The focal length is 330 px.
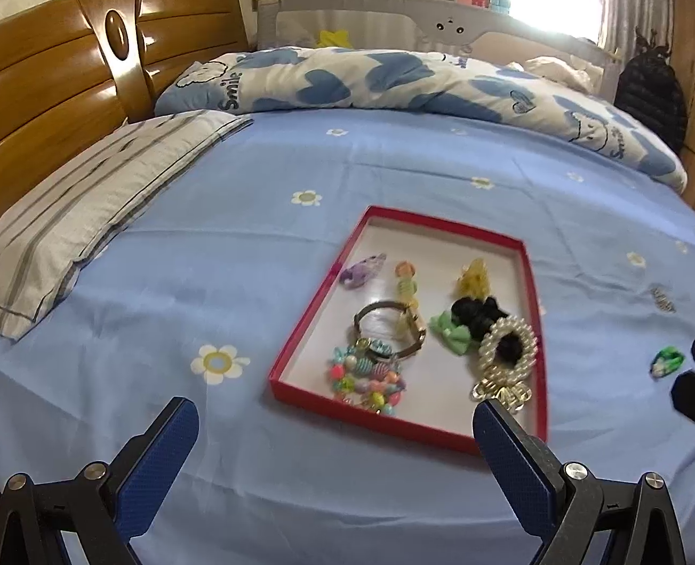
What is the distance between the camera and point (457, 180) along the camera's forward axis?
0.552 m

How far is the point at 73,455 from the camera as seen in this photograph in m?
0.174

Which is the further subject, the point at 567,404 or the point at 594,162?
the point at 594,162

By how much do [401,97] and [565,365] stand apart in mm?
839

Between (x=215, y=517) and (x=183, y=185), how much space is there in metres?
0.535

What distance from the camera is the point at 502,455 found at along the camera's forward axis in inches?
3.22

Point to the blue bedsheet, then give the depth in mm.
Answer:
[223,255], 380 mm

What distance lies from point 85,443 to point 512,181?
0.742m

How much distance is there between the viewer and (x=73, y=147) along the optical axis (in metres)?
0.596

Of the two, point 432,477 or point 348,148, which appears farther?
point 348,148

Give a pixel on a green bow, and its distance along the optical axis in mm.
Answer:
(450, 329), 288 mm

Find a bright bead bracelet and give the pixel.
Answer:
[367, 380]

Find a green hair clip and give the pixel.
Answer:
(667,361)

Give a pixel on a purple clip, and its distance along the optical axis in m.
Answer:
[363,271], 0.333 m

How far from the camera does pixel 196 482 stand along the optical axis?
18.2cm

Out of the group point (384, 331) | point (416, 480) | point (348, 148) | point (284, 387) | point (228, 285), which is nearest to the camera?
point (416, 480)

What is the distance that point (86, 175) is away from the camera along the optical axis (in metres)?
0.470

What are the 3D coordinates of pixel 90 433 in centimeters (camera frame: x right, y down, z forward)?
(-21.5, 12.2, 19.1)

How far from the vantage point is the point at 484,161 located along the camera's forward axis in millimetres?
628

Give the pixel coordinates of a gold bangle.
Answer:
(391,329)

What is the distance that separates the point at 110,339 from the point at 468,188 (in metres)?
0.567

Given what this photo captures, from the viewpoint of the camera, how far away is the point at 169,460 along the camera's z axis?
3.05 inches

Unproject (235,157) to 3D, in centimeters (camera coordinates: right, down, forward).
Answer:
(-22.5, -26.0, 61.3)
